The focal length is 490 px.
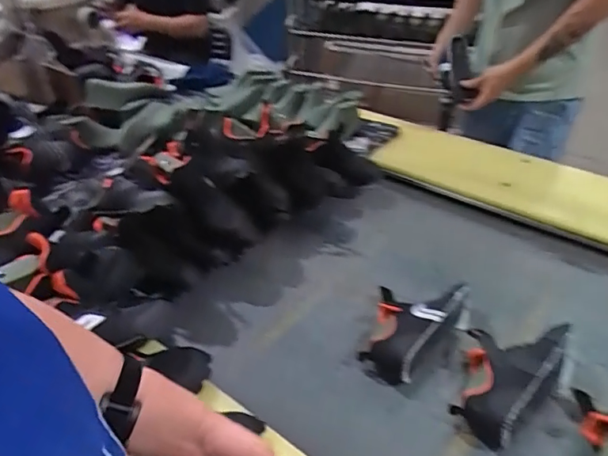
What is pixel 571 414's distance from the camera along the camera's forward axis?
742 millimetres

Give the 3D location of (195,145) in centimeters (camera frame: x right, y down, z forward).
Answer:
(-23.2, -17.7, 105.8)

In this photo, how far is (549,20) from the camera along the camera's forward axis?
3.695 ft

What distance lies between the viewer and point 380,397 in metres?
0.78

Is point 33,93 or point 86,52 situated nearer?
point 33,93

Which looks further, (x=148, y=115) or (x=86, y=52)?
(x=86, y=52)

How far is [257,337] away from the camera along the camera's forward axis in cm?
89.5

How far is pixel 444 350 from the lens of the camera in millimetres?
828

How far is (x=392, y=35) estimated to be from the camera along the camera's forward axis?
2311 millimetres

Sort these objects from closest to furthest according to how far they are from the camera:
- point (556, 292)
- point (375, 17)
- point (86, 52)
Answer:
point (556, 292)
point (86, 52)
point (375, 17)

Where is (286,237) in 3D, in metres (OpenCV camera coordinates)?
(-0.039, 0.020, 1.084)

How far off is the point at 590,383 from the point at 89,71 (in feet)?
5.45

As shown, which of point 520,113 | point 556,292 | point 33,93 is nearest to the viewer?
point 556,292

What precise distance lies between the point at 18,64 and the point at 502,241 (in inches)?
58.60

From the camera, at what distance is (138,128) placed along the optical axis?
1388mm

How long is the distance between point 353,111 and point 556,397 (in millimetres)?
896

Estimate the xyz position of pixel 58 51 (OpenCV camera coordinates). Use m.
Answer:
(-0.801, -0.576, 1.613)

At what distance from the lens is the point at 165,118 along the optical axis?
141.6 centimetres

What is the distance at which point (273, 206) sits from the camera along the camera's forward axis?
1046 mm

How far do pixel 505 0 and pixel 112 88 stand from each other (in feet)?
3.65

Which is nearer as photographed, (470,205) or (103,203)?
(103,203)

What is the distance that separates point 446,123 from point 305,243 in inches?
25.86

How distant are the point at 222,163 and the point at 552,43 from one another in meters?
0.82
